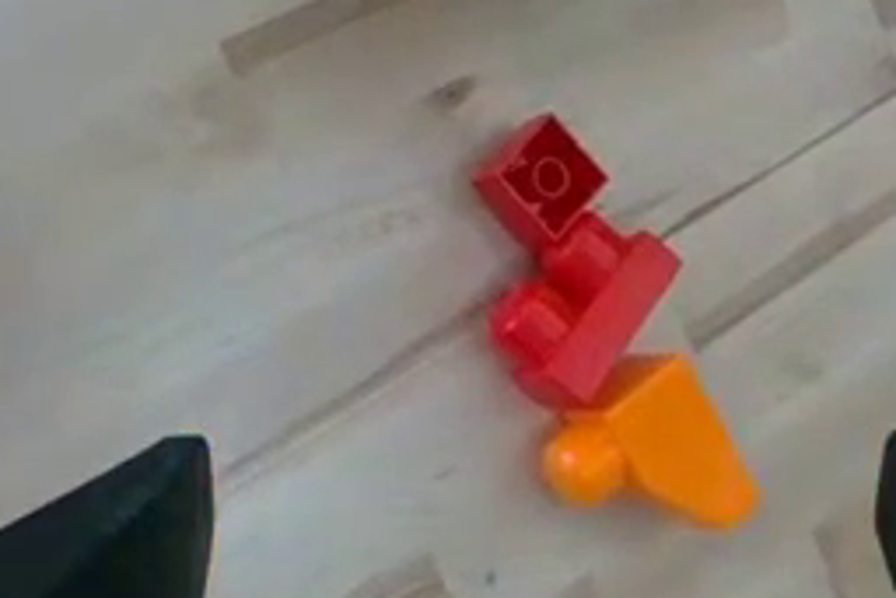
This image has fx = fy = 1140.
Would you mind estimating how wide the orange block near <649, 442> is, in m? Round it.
0.06 meters

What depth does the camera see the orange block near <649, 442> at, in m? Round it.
0.38 meters

